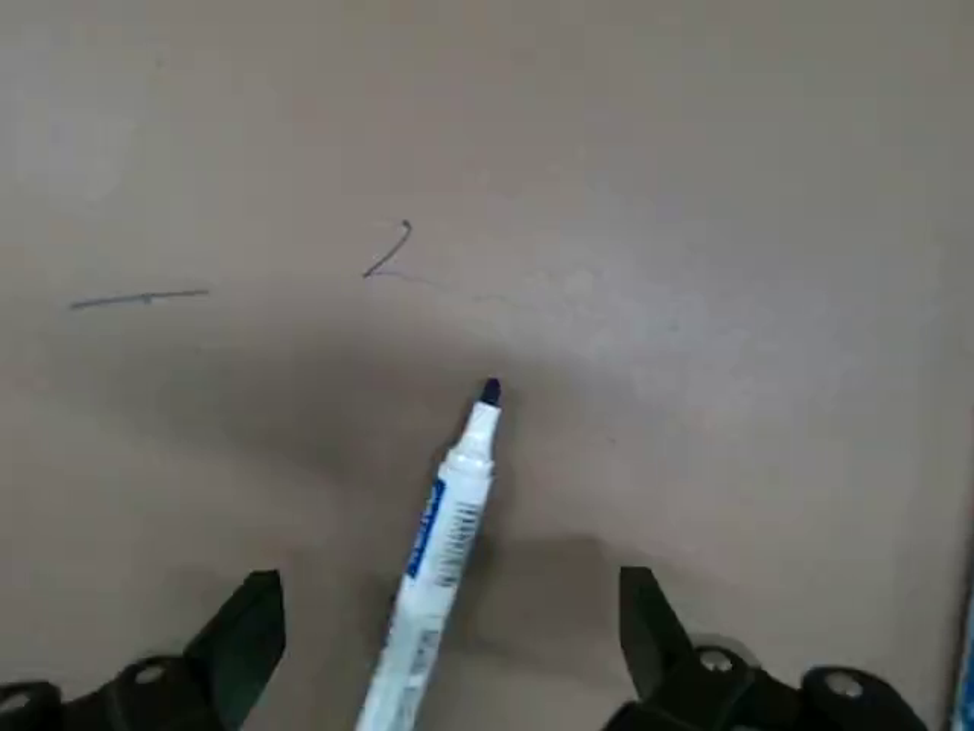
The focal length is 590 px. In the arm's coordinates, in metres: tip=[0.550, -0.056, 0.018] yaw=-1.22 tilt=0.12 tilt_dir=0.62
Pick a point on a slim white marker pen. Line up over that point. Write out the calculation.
Slim white marker pen: at (434, 585)
Going straight down, the gripper lands at: (458, 566)
Error right in the image ≈ -0.006 m
Error up in the image ≈ -0.005 m
Image right, in the arm's axes = (cos(yaw), sin(yaw)) = (cos(-1.22), sin(-1.22)) = (0.344, -0.939)
Image up, in the arm's axes = (-sin(yaw), cos(yaw)) = (0.939, 0.344)
Move = error right × image right + error up × image up = -0.006 × (0.344, -0.939) + (-0.005) × (0.939, 0.344) = (-0.007, 0.004) m
New position = tip + move = (0.550, -0.056) + (-0.007, 0.004) = (0.543, -0.052) m
Length of the move = √((-0.007)² + 0.004²) = 0.008 m
Lined up to begin with (within 0.02 m)? 0.008 < 0.02, so yes
